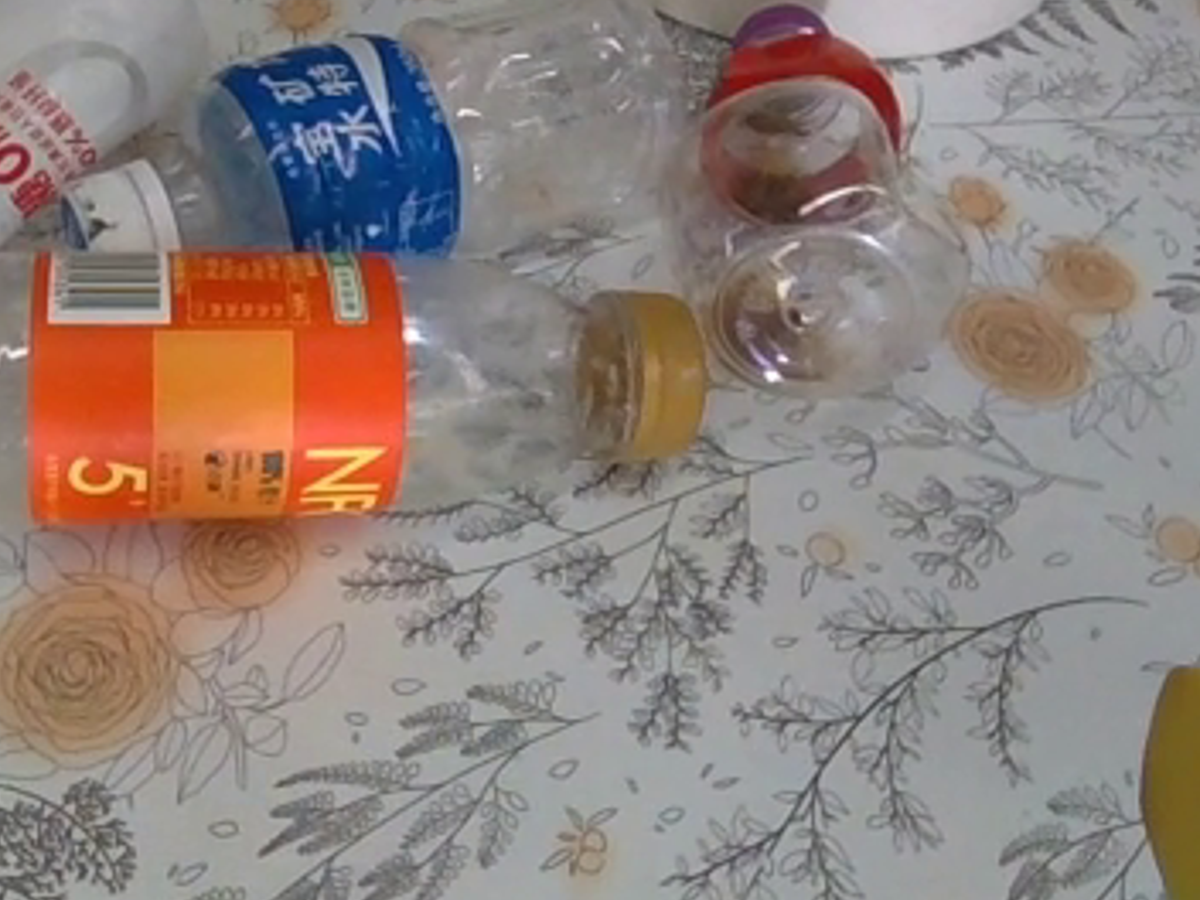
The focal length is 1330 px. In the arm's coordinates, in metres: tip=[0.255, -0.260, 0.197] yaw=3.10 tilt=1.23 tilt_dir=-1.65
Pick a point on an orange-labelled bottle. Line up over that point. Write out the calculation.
Orange-labelled bottle: at (209, 386)
Going straight down, the gripper lands: below the picture
Gap right in the picture ~ -0.035 m
Gap up in the picture ~ 0.126 m
Picture right, in the arm's axes = (cos(yaw), sin(yaw)) = (cos(3.10), sin(3.10)) = (-0.999, 0.042)
Picture up, in the arm's axes = (-sin(yaw), cos(yaw)) = (-0.042, -0.999)
Move = gap right * picture right + gap up * picture up = -0.035 * (-0.999, 0.042) + 0.126 * (-0.042, -0.999) = (0.030, -0.127) m
Target = tip + move = (0.255, -0.260) + (0.030, -0.127) = (0.285, -0.387) m
Distance to move = sqrt(0.030**2 + (-0.127)**2) = 0.130 m
Lined up already (within 0.02 m)? 0.130 >= 0.02, so no
